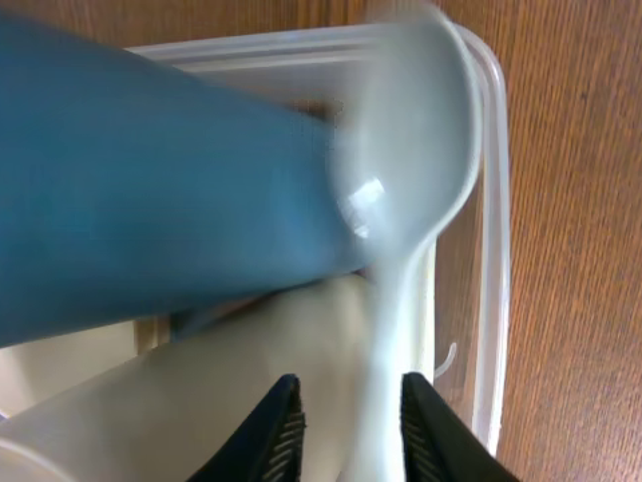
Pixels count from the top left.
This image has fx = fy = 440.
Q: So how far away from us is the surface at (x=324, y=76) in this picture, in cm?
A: Roughly 22.0 centimetres from the viewpoint.
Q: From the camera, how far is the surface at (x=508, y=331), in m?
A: 0.213 metres from the camera.
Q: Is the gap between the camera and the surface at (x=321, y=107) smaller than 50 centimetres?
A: Yes
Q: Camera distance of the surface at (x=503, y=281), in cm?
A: Estimated at 20.8 centimetres.
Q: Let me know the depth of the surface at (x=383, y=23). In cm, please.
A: I'd estimate 20.2 centimetres.
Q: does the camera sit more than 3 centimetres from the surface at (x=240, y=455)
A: Yes
